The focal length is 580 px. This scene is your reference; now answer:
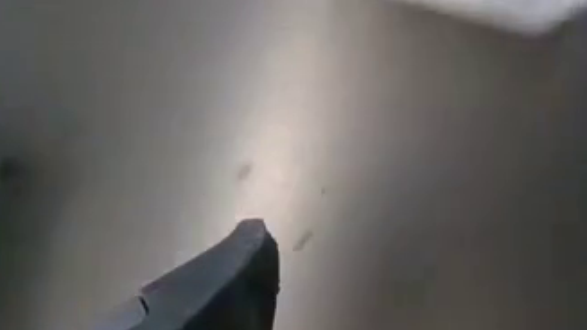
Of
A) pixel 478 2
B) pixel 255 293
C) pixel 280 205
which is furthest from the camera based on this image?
pixel 280 205

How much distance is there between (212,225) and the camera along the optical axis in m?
0.287

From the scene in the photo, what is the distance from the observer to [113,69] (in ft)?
0.994

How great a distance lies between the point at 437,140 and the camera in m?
0.275

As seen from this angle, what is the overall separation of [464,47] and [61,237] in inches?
8.48

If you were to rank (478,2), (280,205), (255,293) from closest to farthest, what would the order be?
(255,293)
(478,2)
(280,205)

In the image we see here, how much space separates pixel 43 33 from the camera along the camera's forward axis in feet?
1.017

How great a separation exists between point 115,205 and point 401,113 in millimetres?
144

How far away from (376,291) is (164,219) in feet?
0.351

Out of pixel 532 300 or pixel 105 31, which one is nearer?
pixel 532 300

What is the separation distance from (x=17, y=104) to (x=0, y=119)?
0.034ft

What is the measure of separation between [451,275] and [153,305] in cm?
21.6

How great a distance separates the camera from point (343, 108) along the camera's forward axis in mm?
283

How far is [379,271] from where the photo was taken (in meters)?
0.273

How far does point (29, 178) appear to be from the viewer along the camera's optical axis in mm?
303

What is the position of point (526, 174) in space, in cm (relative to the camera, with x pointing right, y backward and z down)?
(11.2, -26.7, 0.5)

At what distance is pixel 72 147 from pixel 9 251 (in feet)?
0.187

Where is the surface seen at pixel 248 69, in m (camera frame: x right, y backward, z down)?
(-0.021, -0.293, -0.048)

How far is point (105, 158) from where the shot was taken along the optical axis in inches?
11.77

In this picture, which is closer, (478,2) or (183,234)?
(478,2)

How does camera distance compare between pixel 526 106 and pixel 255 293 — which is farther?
pixel 526 106

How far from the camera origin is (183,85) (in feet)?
0.974

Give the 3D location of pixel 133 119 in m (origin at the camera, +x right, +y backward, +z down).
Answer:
(-0.077, -0.299, -0.023)
